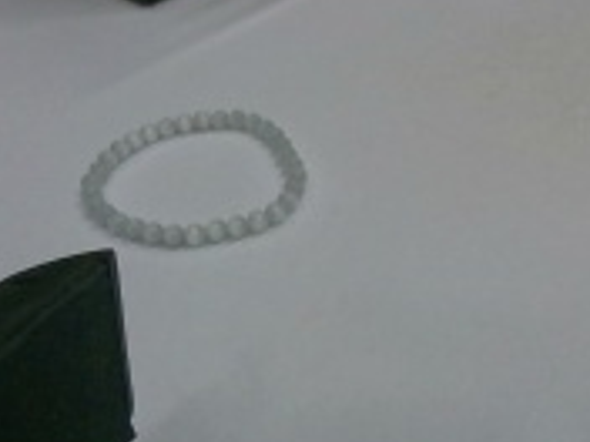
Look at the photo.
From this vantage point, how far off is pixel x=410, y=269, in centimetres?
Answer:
19.4 cm
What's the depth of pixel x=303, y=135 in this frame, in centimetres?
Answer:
24.5 cm
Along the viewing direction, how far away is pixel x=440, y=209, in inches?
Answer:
8.3 in
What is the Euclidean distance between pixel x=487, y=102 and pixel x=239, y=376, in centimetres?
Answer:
13.7 cm
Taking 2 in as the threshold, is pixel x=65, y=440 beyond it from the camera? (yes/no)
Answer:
yes
